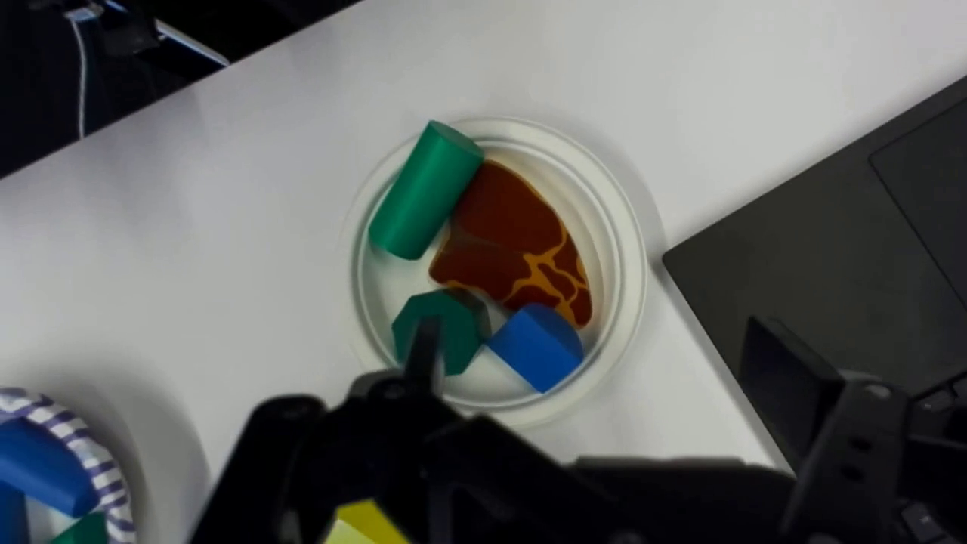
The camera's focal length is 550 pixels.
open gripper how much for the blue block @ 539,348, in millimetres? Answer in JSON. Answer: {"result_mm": 37}
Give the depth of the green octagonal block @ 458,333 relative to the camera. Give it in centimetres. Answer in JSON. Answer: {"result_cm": 24.0}
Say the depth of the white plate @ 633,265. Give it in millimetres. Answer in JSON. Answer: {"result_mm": 259}
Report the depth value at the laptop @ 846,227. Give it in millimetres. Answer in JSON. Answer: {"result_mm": 245}
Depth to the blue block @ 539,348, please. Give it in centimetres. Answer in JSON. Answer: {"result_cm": 24.5}
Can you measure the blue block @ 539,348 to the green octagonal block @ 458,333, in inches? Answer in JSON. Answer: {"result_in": 1.4}
